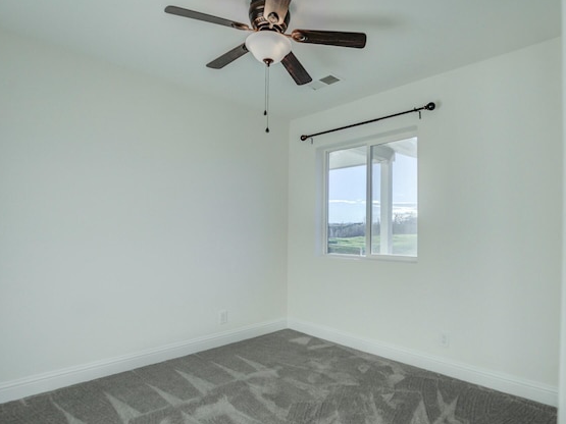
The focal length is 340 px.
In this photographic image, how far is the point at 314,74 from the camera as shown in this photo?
3022 mm

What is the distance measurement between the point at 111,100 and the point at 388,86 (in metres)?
2.43

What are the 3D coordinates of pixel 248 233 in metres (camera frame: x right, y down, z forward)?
(-0.38, 0.24, 3.79)

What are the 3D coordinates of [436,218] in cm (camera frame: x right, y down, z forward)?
(131, 6, 295)

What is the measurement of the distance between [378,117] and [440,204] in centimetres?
104

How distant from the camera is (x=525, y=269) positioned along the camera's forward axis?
8.17 ft

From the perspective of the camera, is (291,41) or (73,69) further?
(73,69)

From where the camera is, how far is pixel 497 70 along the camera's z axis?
2675mm

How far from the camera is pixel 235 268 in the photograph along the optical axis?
3.65 metres

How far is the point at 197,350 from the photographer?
3.29 m

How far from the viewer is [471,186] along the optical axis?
2769mm

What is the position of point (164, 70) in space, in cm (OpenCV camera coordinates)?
(-101, -120, 297)

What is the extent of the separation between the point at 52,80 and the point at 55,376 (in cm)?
219

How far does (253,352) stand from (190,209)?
1.51m

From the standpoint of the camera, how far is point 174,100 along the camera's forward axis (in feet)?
10.7

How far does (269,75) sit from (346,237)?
1874 millimetres

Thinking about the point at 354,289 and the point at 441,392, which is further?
the point at 354,289

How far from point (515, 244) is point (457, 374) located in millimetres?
1125

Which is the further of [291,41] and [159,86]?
[159,86]

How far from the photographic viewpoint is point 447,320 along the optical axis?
112 inches

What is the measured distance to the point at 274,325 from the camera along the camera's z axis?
3984 millimetres

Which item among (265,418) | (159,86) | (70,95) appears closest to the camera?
(265,418)

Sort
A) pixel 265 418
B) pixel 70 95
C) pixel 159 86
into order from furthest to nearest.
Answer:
pixel 159 86 > pixel 70 95 > pixel 265 418
